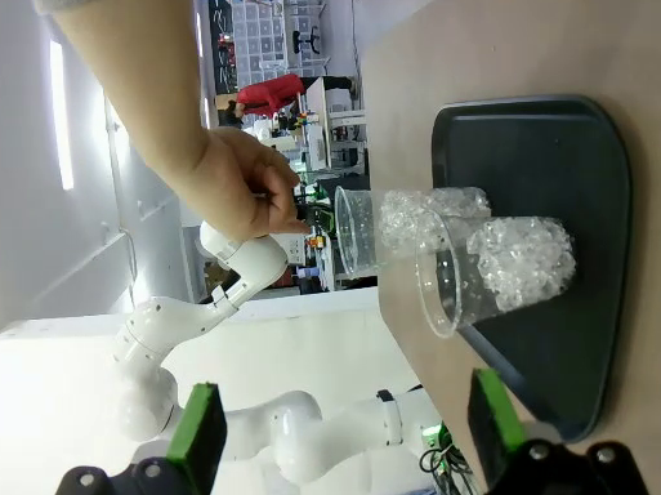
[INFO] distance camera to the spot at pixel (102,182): 3482 millimeters.
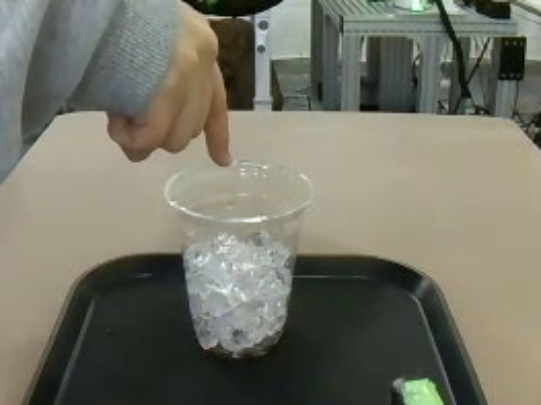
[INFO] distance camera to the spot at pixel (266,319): 455 millimeters.
